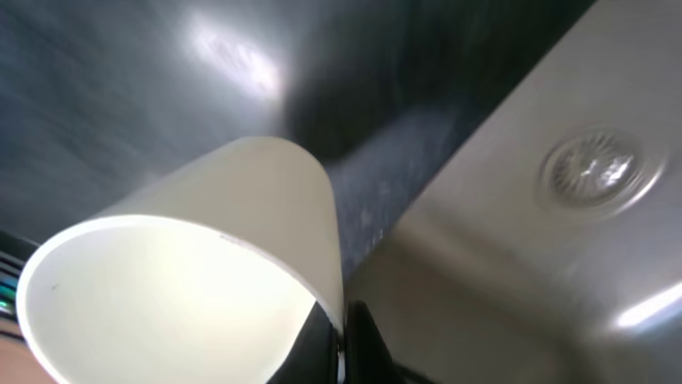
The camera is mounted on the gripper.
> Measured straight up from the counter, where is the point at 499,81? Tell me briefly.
It's 0.0 centimeters up.
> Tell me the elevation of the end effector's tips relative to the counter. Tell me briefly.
I'd estimate 12.7 centimeters.
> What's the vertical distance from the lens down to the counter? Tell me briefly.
The camera is at 19.5 centimeters.
